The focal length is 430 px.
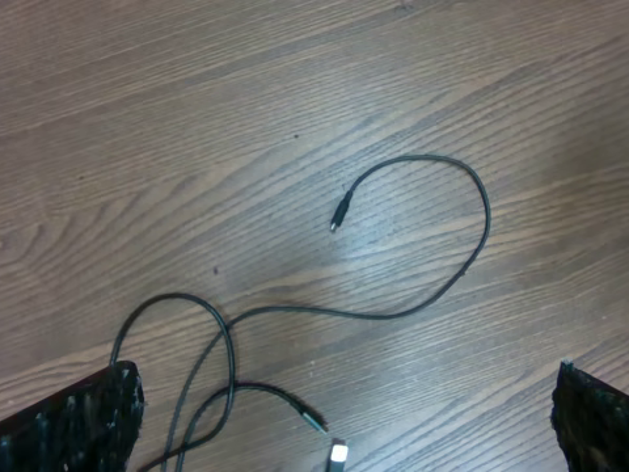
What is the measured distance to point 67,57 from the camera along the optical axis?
424 millimetres

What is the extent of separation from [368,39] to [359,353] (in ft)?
0.995

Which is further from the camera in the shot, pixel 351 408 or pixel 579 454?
pixel 351 408

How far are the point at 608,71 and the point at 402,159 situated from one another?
9.15 inches

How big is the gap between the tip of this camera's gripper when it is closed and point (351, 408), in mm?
329

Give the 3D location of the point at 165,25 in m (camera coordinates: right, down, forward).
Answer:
(-0.142, -0.202, 0.423)

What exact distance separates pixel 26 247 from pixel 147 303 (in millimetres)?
124

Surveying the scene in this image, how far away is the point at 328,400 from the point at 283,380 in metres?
0.045

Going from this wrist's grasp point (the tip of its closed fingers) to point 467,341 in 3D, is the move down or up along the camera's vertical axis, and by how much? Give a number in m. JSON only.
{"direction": "down", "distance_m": 0.067}

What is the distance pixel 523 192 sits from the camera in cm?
40.1

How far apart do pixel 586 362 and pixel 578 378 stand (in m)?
0.385

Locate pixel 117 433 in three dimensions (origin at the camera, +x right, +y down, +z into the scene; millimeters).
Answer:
(-40, 40, 90)

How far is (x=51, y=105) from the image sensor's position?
422mm

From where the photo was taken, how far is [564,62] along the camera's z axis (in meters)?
0.406

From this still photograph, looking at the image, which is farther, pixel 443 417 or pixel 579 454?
pixel 443 417

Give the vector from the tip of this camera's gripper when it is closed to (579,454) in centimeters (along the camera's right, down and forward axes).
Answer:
(4.6, 1.0, -1.4)

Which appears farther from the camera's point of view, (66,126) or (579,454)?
(66,126)

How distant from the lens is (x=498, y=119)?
40.5 cm

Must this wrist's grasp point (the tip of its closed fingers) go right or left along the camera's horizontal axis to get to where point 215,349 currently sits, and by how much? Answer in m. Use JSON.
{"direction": "left", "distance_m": 0.098}

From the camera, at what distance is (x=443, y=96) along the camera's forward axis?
40.9 centimetres

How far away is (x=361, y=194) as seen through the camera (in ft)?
1.335

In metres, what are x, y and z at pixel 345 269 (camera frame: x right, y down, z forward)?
(0.030, 0.032, 0.403)

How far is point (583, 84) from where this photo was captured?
40.4 cm

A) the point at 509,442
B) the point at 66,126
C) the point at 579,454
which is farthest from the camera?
the point at 66,126

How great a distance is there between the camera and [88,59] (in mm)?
423

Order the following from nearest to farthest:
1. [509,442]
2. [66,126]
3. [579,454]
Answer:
1. [579,454]
2. [509,442]
3. [66,126]

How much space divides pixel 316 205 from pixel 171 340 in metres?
0.184
